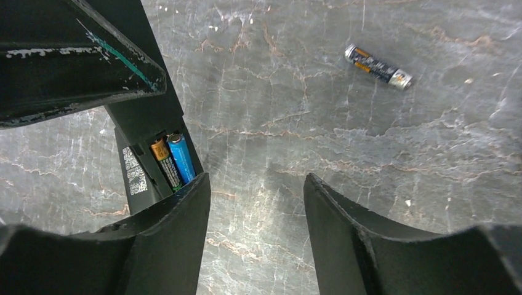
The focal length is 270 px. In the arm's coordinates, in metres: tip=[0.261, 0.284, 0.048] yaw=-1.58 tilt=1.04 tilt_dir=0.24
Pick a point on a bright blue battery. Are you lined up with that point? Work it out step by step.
Bright blue battery: at (178, 147)
Where the gripper would land if lowered vertically: (279, 177)
Offset right in the image ≈ -0.052 m
Offset up in the image ≈ 0.020 m
Image right, in the arm's axes = (cos(yaw), sin(yaw)) = (cos(-1.58), sin(-1.58)) = (-0.009, -1.000)
Image up, in the arm's axes = (-sin(yaw), cos(yaw)) = (1.000, -0.009)
Move = offset right × image right + offset up × image up = -0.052 × (-0.009, -1.000) + 0.020 × (1.000, -0.009) = (0.020, 0.052) m
Target = tip + move = (0.261, 0.284) + (0.020, 0.052) = (0.281, 0.336) m
Distance to move = √(0.020² + 0.052²) = 0.056 m
Lined up (within 0.02 m)? 0.056 ≥ 0.02, so no
